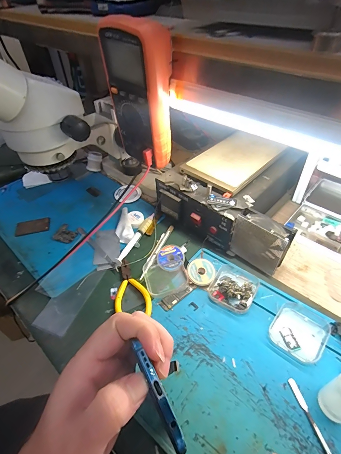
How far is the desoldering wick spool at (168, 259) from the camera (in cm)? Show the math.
Edges: (156, 258), (184, 258)
True span ≈ 4.8 cm
Span in pixels = 184 − 156 = 28 px
Focal length ≈ 260 px
Depth = focal length × true span ÷ span in pixels = 260 × 4.8 ÷ 28 = 44.6 cm
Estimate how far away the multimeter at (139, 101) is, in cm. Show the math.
Edges: (137, 17), (137, 159)
True span ≈ 19.3 cm
Span in pixels = 159 − 17 = 142 px
Depth = focal length × true span ÷ span in pixels = 260 × 19.3 ÷ 142 = 35.3 cm
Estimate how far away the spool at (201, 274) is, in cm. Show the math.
Edges: (186, 272), (215, 272)
True span ≈ 4.6 cm
Span in pixels = 215 − 186 = 29 px
Depth = focal length × true span ÷ span in pixels = 260 × 4.6 ÷ 29 = 41.2 cm
